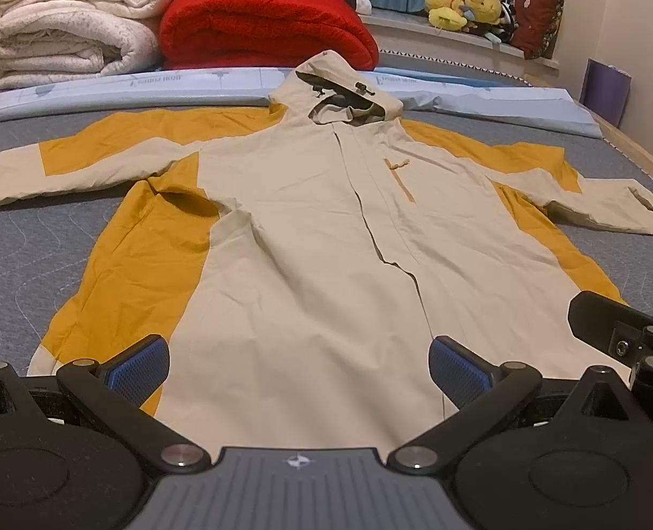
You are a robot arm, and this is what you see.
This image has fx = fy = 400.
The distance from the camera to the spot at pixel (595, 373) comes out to 8.3 cm.
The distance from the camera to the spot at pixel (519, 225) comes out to 53.4 cm.
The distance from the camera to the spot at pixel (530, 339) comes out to 36.5 cm.
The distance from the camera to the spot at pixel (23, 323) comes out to 30.6 cm.
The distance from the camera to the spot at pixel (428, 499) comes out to 5.2 cm.
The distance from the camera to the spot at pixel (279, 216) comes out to 42.7 cm.
